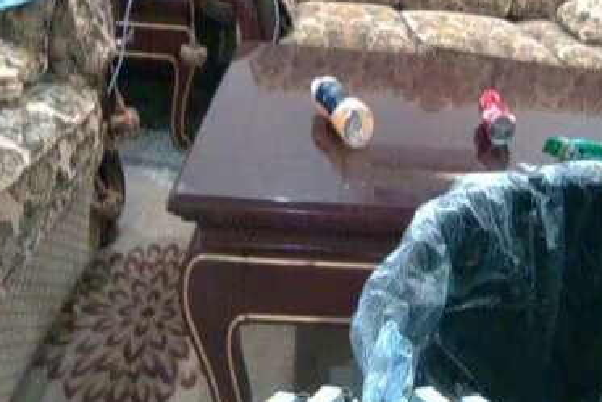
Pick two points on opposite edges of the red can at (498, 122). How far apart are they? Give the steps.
Physical size ≈ 11.9 cm
Edges: (484, 93), (508, 142)
Size in pixels = sqrt((508 - 484)^2 + (142 - 93)^2) = 55 px
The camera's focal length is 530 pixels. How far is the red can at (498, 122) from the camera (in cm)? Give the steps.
Depth = focal length * physical size / size in pixels = 530 * 11.9 / 55 = 114.7 cm
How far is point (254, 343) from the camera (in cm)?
137.3
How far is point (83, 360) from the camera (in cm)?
130.7
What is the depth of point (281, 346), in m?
1.385
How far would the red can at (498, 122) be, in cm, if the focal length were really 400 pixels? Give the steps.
Depth = focal length * physical size / size in pixels = 400 * 11.9 / 55 = 86.5 cm
